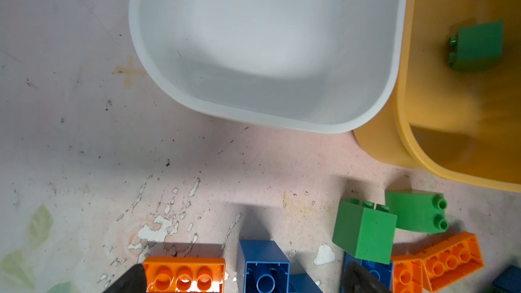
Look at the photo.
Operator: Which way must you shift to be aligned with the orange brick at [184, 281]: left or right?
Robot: left
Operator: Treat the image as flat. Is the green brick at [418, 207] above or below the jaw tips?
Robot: above
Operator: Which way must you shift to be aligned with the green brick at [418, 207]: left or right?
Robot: right
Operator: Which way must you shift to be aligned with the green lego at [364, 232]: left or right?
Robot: right
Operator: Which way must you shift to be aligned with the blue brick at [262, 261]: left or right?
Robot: right
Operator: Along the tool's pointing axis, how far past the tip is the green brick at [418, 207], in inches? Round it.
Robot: 3 in
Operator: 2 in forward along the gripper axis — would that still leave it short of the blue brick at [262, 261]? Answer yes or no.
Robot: no
